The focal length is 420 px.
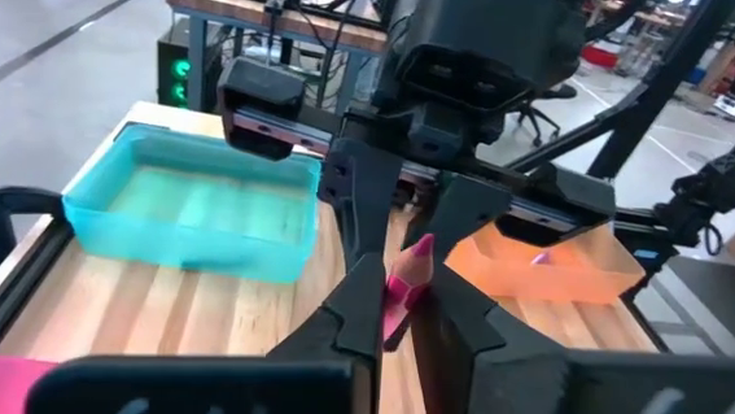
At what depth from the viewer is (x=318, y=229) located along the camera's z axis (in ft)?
1.87

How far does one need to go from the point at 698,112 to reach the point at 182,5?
230.74 inches

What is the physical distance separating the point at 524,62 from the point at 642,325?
1.902ft

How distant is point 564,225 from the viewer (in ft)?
0.72

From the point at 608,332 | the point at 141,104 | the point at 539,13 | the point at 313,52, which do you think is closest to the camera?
the point at 539,13

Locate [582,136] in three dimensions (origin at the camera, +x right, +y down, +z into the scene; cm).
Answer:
(32.3, -10.5, 63.0)

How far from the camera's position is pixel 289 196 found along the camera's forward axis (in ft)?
2.00

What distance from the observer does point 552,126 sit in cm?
342.0

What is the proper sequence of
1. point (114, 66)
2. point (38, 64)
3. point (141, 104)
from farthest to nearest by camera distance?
point (114, 66) > point (38, 64) > point (141, 104)

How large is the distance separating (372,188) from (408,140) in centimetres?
2.9

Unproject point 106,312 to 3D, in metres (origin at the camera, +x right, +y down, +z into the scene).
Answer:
(-0.247, 0.099, 0.392)

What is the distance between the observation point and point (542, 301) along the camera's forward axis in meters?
0.57

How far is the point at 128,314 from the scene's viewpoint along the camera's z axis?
39.7 centimetres

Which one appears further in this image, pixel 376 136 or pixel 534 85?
pixel 376 136

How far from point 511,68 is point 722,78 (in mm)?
6255

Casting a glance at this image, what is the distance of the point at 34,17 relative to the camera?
2983mm

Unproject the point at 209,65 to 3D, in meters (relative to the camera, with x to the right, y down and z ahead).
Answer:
(-0.672, -0.600, 1.760)

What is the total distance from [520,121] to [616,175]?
2910mm

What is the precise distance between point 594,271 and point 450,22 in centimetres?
49.6

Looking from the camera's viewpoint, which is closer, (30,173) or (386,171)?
(386,171)

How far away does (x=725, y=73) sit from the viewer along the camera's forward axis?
476.7 cm

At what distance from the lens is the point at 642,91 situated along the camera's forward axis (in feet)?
1.96

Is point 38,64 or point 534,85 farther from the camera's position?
point 38,64
